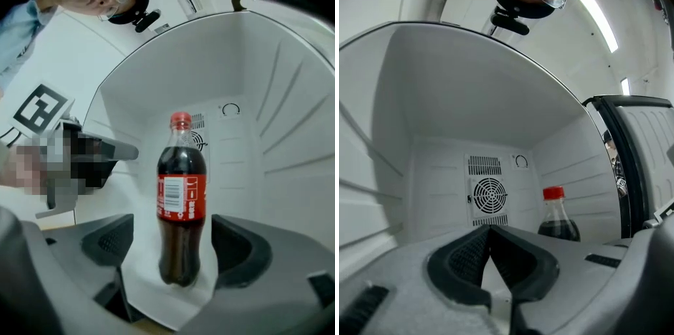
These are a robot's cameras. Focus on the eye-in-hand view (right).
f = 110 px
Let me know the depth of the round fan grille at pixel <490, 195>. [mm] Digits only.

232

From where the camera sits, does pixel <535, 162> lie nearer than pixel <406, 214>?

no

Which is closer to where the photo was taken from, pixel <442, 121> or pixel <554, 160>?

pixel <442, 121>

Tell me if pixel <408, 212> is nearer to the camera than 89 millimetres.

no

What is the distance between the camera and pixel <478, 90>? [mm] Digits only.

133

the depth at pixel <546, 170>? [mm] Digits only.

311

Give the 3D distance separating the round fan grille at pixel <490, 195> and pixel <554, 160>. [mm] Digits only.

195

